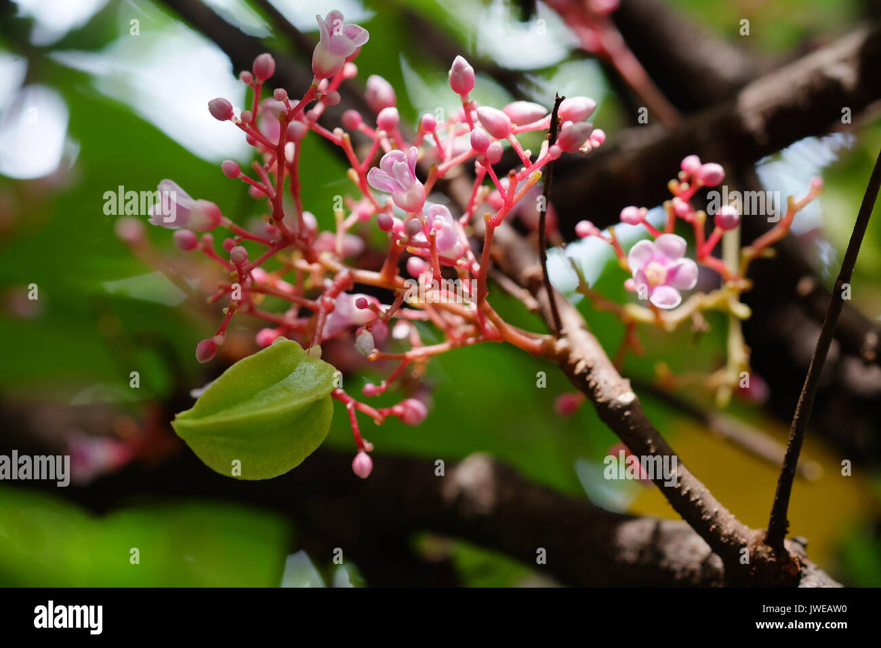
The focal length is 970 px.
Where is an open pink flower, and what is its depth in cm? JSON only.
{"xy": [663, 270], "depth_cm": 17.2}
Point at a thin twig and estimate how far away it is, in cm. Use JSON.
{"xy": [543, 216], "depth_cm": 15.2}
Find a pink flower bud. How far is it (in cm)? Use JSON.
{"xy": [335, 44], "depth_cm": 15.5}
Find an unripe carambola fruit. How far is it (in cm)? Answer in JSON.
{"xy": [261, 413], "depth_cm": 14.5}
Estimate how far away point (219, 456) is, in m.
0.146
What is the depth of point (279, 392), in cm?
14.9
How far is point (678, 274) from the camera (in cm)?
17.0
